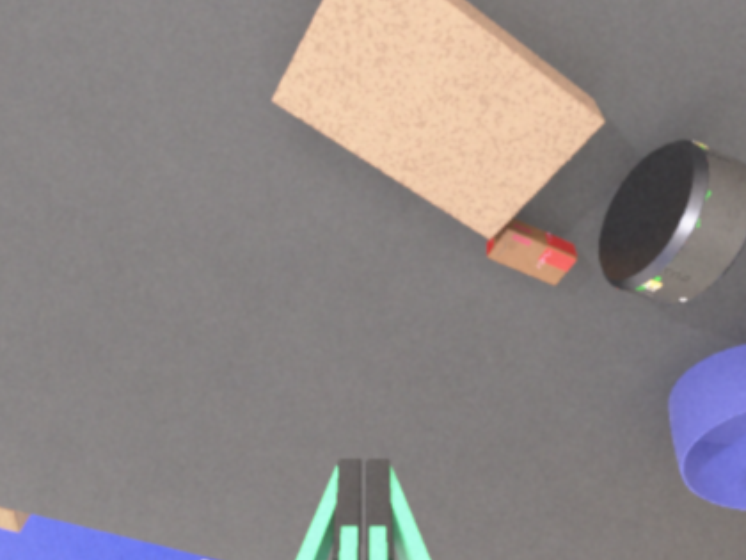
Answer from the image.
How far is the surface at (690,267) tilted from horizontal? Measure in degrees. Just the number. 0
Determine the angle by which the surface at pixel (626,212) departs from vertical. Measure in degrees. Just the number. 0
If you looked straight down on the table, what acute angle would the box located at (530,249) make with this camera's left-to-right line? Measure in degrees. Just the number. 22
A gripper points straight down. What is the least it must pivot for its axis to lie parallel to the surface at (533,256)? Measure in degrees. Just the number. 90
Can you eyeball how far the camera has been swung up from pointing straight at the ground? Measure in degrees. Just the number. 39
